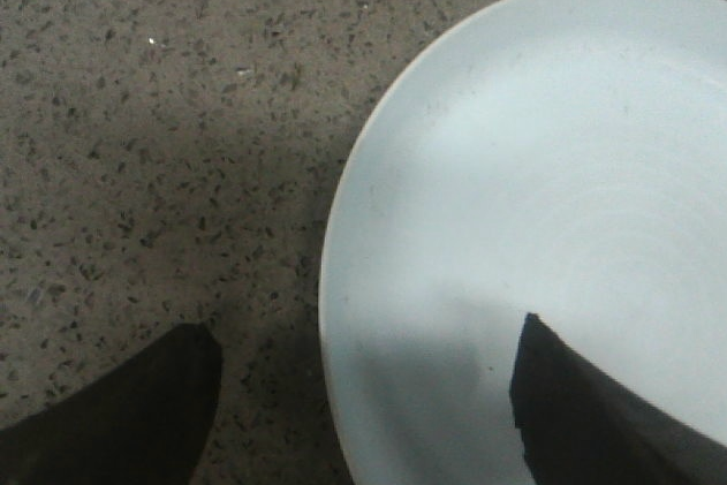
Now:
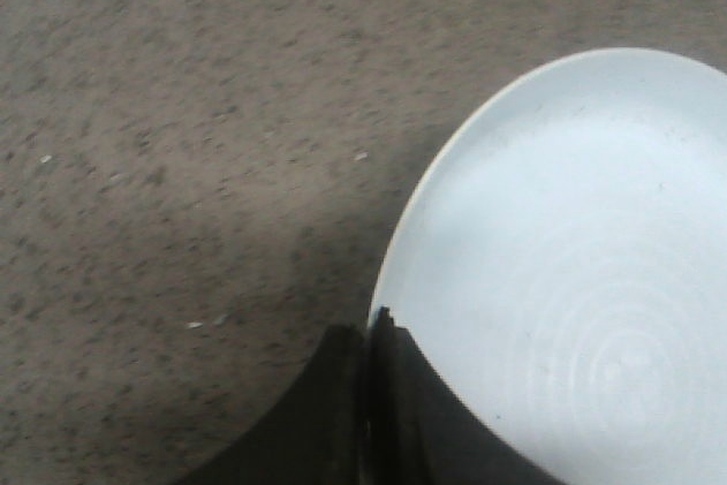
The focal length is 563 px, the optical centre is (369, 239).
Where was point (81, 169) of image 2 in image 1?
[204, 62]
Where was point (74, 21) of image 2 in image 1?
out of view
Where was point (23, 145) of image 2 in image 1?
[135, 25]
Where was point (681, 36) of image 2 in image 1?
out of view
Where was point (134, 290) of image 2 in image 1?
[267, 219]
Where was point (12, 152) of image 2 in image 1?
[121, 33]
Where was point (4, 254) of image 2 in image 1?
[112, 160]
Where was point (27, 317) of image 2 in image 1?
[140, 241]
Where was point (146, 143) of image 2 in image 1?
[283, 36]
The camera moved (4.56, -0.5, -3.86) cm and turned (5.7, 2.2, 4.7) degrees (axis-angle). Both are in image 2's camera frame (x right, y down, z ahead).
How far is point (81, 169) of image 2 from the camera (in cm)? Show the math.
In image 1: (204, 62)
Lens distortion: small
Without the rotation = (204, 62) rotated by (-5.7, -2.2, -4.7) degrees = (173, 135)
Shift in x = 173 - 81 = 92 px
Pixels from centre = 173 - 369 = -196 px
Depth = (focal length × move right - pixels from centre × move ahead) / shift = (563 × 4.56 - (-196) × (-3.86)) / 92 = (2567.28 - 756.56) / 92 = 1810.72 / 92 = 19.7 cm
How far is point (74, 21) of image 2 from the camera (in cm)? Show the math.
In image 1: out of view, so can't triangulate
Estimated depth ≈ 21.5 cm
